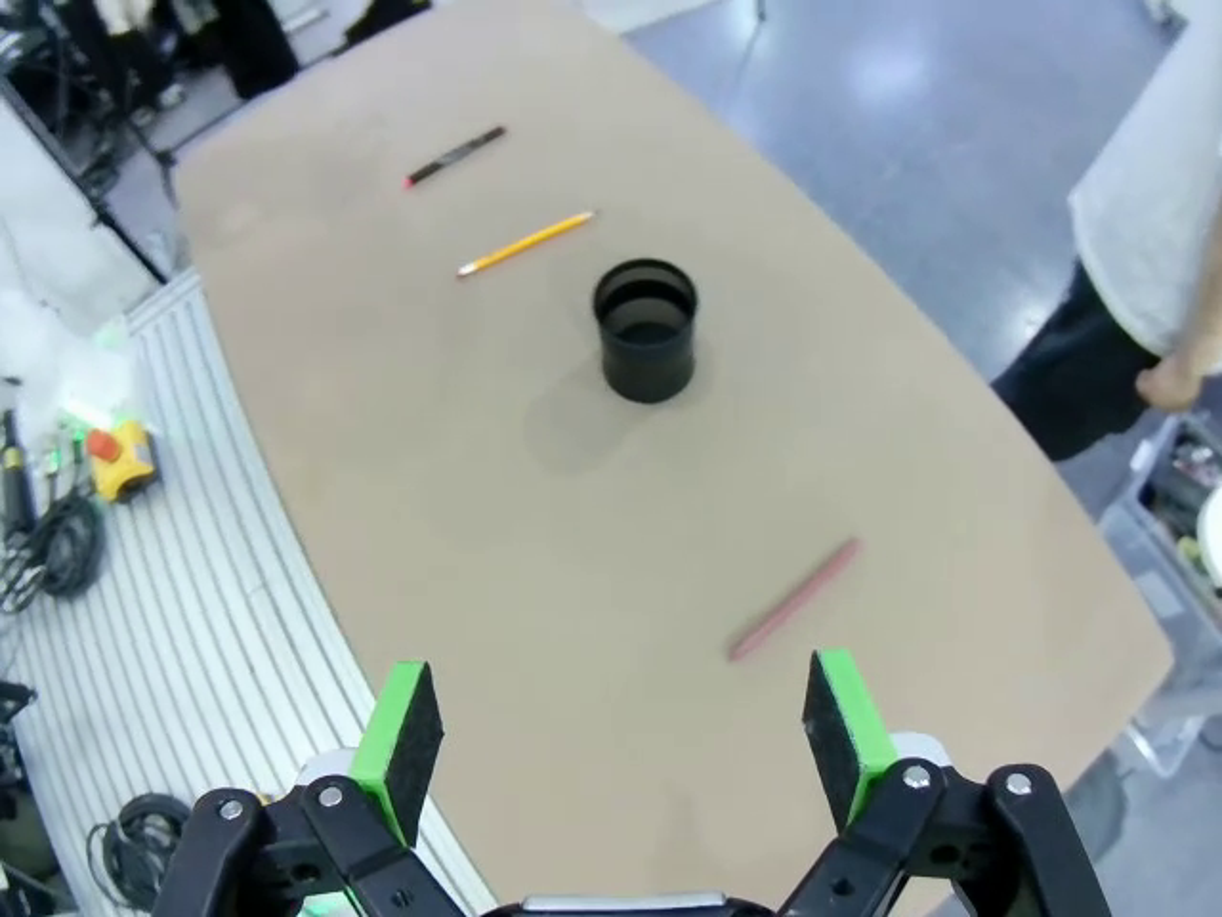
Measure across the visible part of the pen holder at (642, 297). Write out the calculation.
Physical span ≈ 11.9 cm
Opposite edges: (645, 260), (645, 402)
Span in pixels = 402 − 260 = 142 px
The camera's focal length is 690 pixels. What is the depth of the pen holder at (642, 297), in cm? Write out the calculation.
Distance from the camera = focal length × physical span / span in pixels = 690 × 11.9 / 142 = 57.8 cm
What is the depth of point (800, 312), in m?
0.62
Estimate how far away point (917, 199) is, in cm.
178.4
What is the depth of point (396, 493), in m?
0.59
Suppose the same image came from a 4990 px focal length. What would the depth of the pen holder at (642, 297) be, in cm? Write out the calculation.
Distance from the camera = focal length × physical span / span in pixels = 4990 × 11.9 / 142 = 418.2 cm
